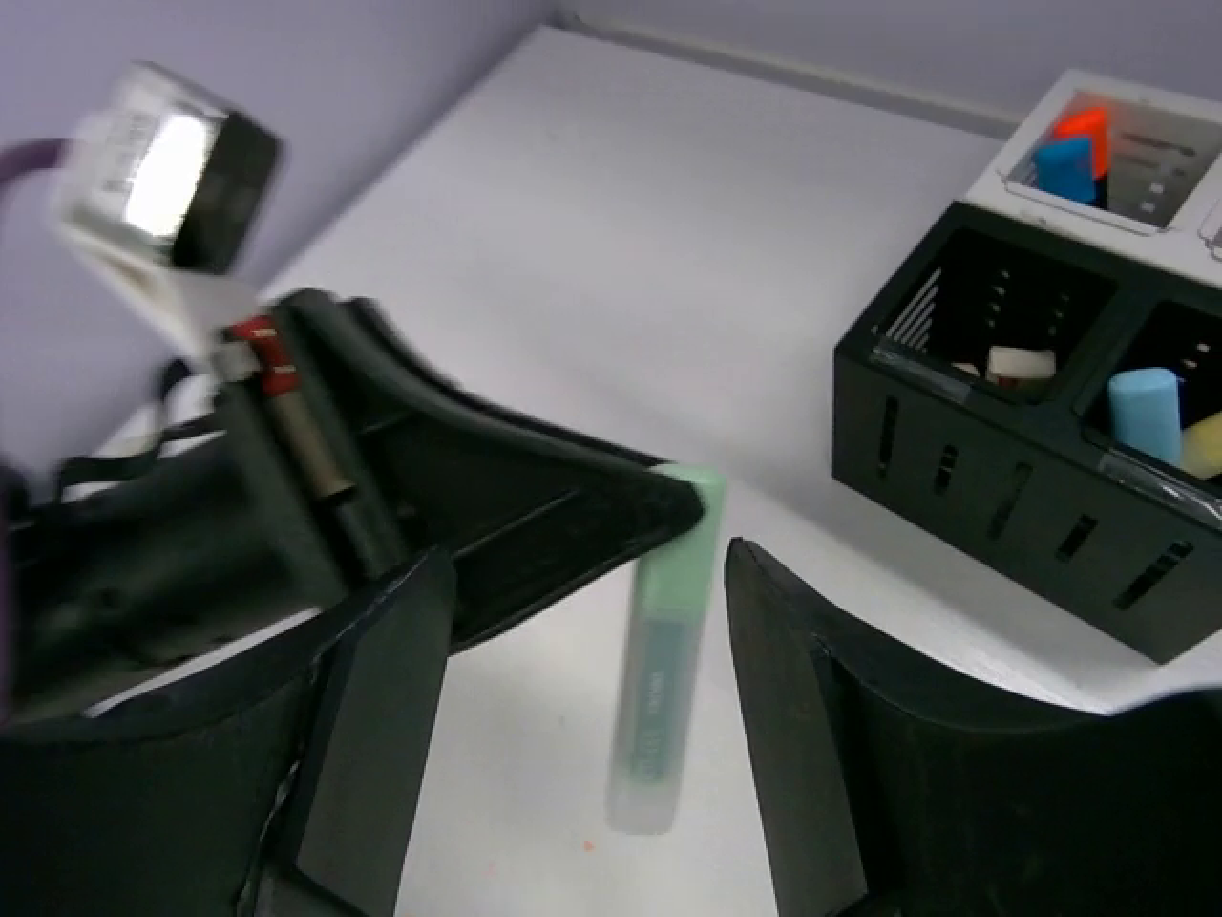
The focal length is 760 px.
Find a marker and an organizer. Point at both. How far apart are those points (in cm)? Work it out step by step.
Marker: pixel (673, 583), depth ≈ 22.3 cm
Organizer: pixel (1016, 476), depth ≈ 32.2 cm
Gap across the image ≈ 15.8 cm
Depth gap = 32.2 - 22.3 = 9.9 cm
Total distance = sqrt(gap across the image^2 + depth gap^2) = sqrt(15.8^2 + 9.9^2) = 18.6 cm
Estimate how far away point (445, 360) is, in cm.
57.1
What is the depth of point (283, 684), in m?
0.080
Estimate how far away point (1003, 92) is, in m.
0.561
